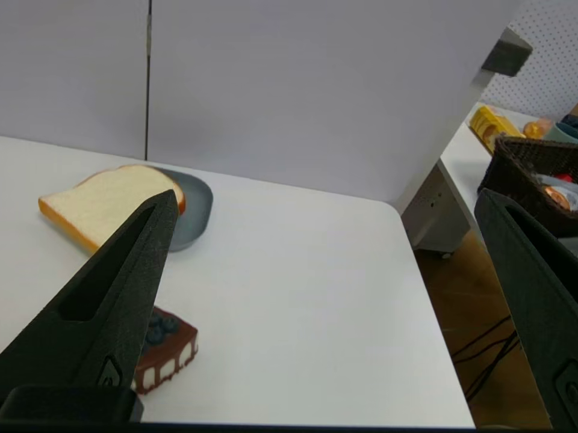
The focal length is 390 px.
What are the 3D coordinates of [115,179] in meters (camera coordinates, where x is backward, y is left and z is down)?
(-0.471, 0.209, -0.045)

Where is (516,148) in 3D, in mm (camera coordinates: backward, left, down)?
(-743, -436, -130)

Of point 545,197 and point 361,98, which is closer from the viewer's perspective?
point 361,98

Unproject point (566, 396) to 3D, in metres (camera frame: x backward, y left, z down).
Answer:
(-0.074, -0.053, 0.035)

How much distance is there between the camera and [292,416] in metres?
0.371

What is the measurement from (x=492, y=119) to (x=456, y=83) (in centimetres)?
51.7

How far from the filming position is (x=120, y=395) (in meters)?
0.057

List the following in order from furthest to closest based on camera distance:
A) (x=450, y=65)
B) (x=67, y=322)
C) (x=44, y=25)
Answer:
(x=450, y=65) → (x=44, y=25) → (x=67, y=322)

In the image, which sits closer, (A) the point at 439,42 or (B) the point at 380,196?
(A) the point at 439,42

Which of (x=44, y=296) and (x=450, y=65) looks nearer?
(x=44, y=296)

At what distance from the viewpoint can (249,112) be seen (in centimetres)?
52.6

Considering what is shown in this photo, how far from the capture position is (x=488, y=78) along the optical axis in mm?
511

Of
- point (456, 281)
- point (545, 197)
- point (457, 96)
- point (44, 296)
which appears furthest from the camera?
point (456, 281)

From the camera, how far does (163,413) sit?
34.4cm

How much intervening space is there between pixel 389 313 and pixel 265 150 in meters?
0.284

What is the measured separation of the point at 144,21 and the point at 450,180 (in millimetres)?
625

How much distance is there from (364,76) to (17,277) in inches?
17.96

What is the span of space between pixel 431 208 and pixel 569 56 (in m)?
0.515

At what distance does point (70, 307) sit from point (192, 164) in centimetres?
52.6

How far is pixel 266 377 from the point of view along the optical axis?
39.3 centimetres

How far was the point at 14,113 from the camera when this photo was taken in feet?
1.680

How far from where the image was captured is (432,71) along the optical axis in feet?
1.623

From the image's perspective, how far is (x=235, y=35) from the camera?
17.79 inches
